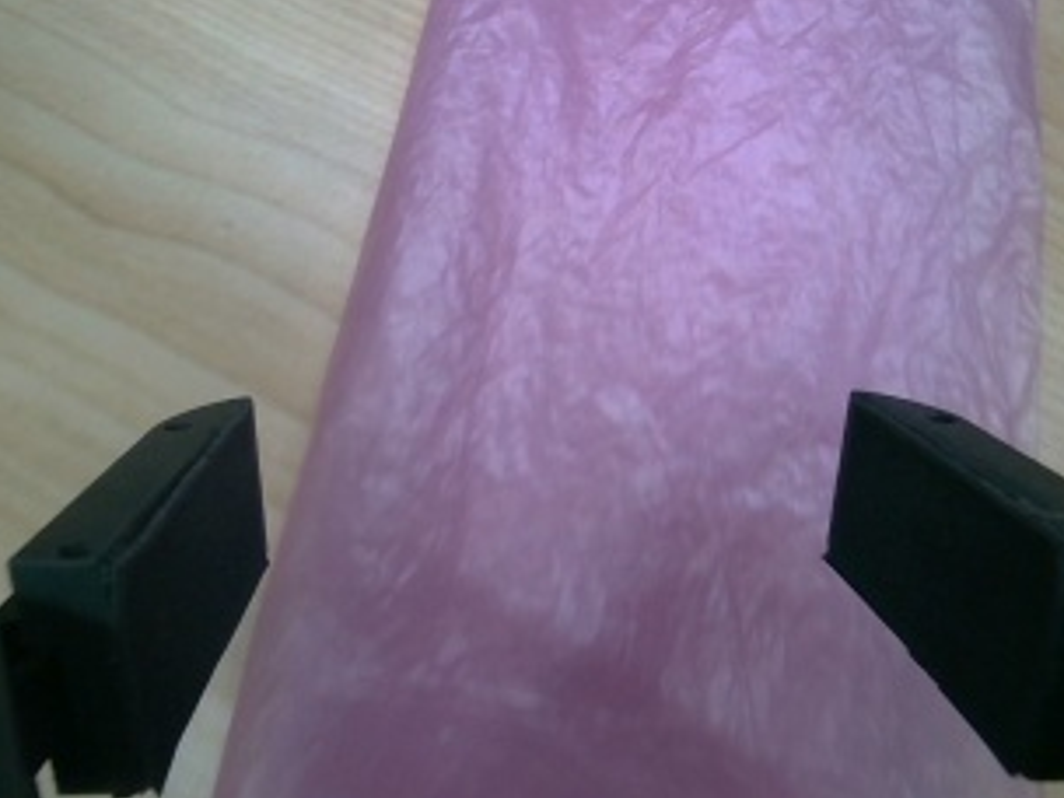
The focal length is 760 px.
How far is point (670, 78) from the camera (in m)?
0.154
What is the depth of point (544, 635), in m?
0.101
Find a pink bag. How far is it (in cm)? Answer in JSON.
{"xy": [691, 365], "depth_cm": 12.0}
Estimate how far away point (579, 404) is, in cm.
11.7
